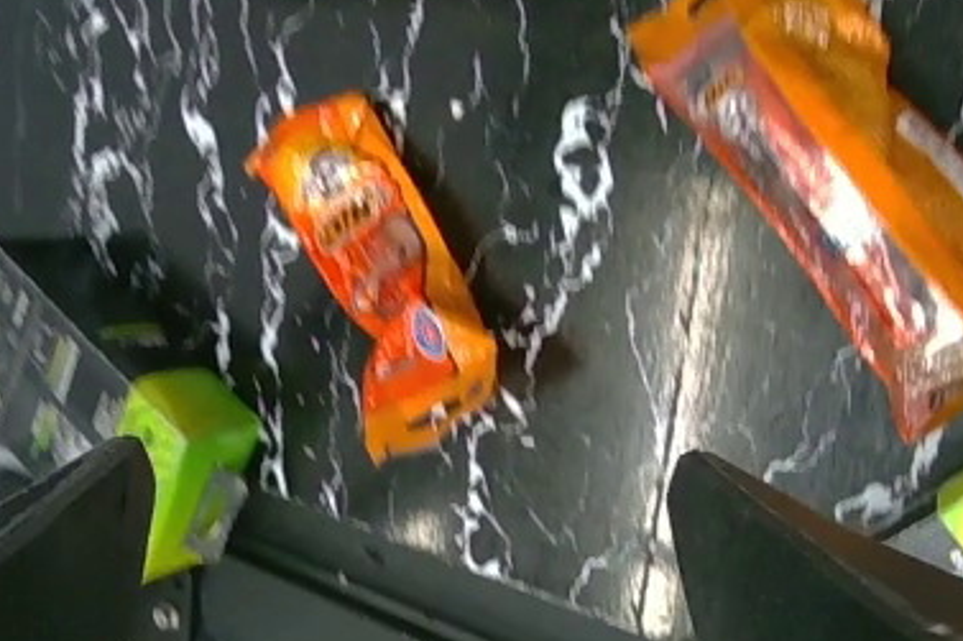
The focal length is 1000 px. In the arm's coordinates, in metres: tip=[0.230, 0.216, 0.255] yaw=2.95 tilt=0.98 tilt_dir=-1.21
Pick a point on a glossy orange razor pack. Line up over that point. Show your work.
Glossy orange razor pack: at (330, 164)
Going straight down, the gripper lands at: (841, 348)
Gap right in the picture ≈ -0.207 m
Gap up in the picture ≈ 0.072 m
Picture right, in the arm's axes = (cos(yaw), sin(yaw)) = (cos(2.95), sin(2.95)) = (-0.982, 0.190)
Picture up, in the arm's axes = (-sin(yaw), cos(yaw)) = (-0.190, -0.982)
Move = gap right · picture right + gap up · picture up = -0.207 · (-0.982, 0.190) + 0.072 · (-0.190, -0.982) = (0.190, -0.110) m
New position = tip + move = (0.230, 0.216) + (0.190, -0.110) = (0.420, 0.106) m
Length of the move = √(0.190² + (-0.110)²) = 0.220 m
Lined up before moving (within 0.02 m)? 0.220 ≥ 0.02, so no
